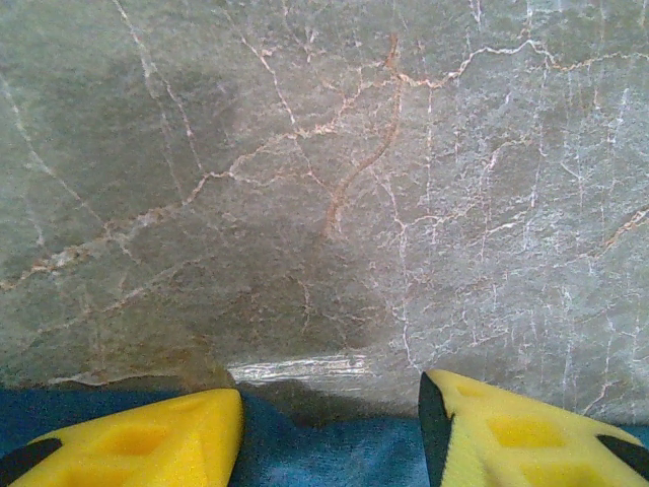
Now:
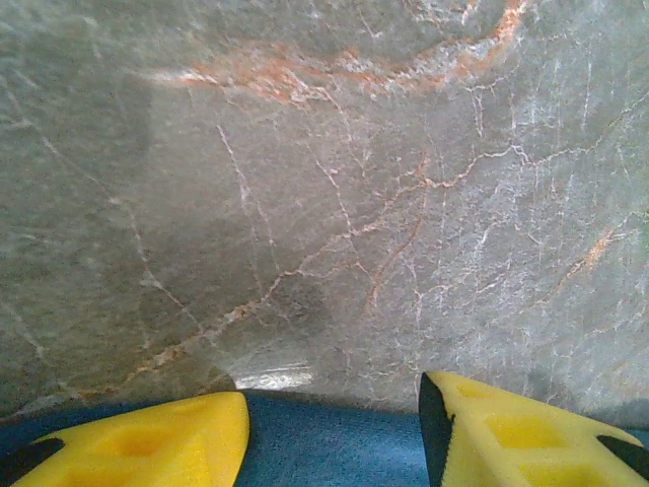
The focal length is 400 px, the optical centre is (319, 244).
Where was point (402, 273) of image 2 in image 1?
[374, 193]
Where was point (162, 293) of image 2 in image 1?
[54, 181]
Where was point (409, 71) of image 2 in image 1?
out of view
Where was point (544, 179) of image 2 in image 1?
[581, 90]
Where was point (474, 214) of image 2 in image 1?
[475, 128]
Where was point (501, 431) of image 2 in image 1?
on the gripper
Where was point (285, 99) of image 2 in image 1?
out of view
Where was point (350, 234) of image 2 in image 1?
[296, 135]
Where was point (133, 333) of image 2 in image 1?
[23, 224]
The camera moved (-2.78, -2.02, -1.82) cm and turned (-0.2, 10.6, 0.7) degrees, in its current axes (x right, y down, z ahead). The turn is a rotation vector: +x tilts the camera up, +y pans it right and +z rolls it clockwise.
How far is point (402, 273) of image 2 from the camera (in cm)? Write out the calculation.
In image 1: (374, 193)
Lens distortion: small
Without the rotation = (374, 193) rotated by (0.2, -10.6, -0.7) degrees = (299, 192)
Disparity in x = 299 - 402 = -103 px
Pixels from centre = 299 - 319 = -20 px
Depth = (focal length · move right - pixels from centre · move ahead) / disparity = (400 · (-2.78) - (-20) · (-1.82)) / (-103) = (-1112 - 36.4) / (-103) = -1148.4 / (-103) = 11.1 cm
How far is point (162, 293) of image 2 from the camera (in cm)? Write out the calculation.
In image 1: (54, 181)
Lens distortion: small
Without the rotation = (54, 181) rotated by (0.2, -10.6, -0.7) degrees = (-70, 174)
Disparity in x = -70 - 162 = -232 px
Pixels from centre = -70 - 319 = -389 px
Depth = (focal length · move right - pixels from centre · move ahead) / disparity = (400 · (-2.78) - (-389) · (-1.82)) / (-232) = (-1112 - 707.98) / (-232) = -1819.98 / (-232) = 7.8 cm
